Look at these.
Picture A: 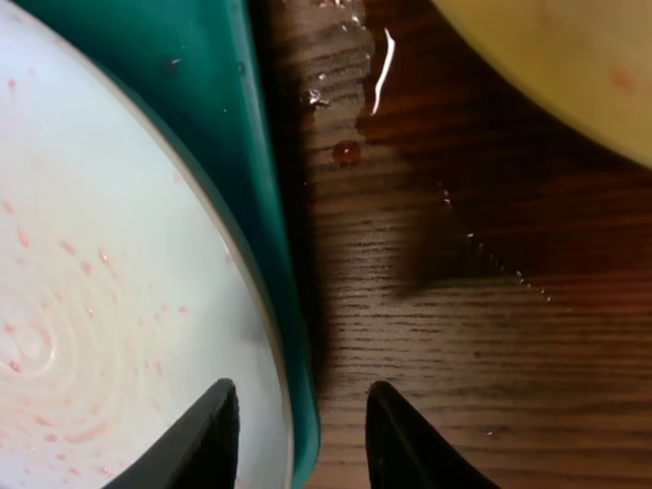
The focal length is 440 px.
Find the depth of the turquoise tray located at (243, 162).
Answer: 9.6 centimetres.
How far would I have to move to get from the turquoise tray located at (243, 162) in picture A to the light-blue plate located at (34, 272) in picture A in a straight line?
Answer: 6.9 centimetres.
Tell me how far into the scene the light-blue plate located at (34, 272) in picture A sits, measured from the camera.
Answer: 11.4 centimetres.
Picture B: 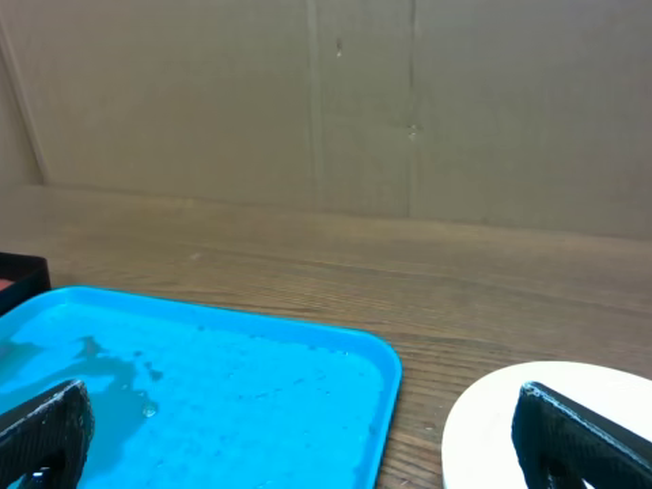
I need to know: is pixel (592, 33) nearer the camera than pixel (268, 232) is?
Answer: Yes.
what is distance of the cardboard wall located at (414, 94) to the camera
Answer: 58.0 centimetres.
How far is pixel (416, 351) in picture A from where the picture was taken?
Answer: 11.8 centimetres.
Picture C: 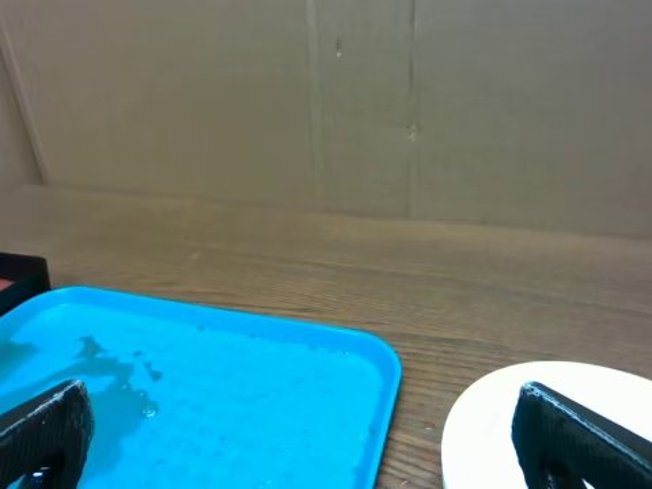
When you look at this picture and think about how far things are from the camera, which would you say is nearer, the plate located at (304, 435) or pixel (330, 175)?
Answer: The plate located at (304, 435).
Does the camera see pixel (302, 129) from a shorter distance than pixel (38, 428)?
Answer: No.
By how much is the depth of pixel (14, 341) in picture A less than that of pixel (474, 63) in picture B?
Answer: 41.2 centimetres.
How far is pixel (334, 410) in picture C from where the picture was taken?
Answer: 32.6 centimetres.
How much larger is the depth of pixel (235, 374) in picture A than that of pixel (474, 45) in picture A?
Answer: 3.1 centimetres.
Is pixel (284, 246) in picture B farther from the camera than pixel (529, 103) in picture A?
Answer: Yes.
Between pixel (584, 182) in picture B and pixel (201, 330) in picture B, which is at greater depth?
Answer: Pixel (584, 182) in picture B.
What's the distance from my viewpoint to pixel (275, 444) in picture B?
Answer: 30.1 centimetres.
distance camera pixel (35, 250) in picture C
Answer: 63.3 centimetres.
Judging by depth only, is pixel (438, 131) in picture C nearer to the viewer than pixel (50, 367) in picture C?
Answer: No.
